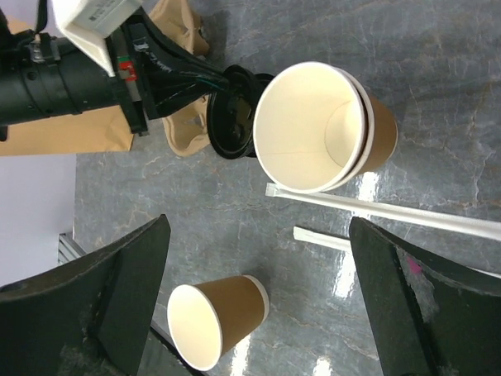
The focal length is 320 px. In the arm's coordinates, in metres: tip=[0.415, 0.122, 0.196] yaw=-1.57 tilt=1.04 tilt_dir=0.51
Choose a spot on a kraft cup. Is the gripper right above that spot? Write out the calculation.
Kraft cup: pixel (213, 314)
Spot straight below the gripper: (388, 202)
Error right in the image ~ -0.138 m
Error up in the image ~ -0.110 m
Image right, in the arm's axes = (cos(yaw), sin(yaw)) = (cos(-1.57), sin(-1.57)) = (0.001, -1.000)
Image up, in the arm's axes = (-sin(yaw), cos(yaw)) = (1.000, 0.001)
Move = error right * image right + error up * image up = -0.138 * (0.001, -1.000) + (-0.110) * (1.000, 0.001) = (-0.110, 0.138) m
New position = tip + move = (0.415, 0.122) + (-0.110, 0.138) = (0.305, 0.260) m
Distance to move = sqrt((-0.110)**2 + 0.138**2) = 0.176 m
Lined up (within 0.02 m)? 0.176 >= 0.02, so no
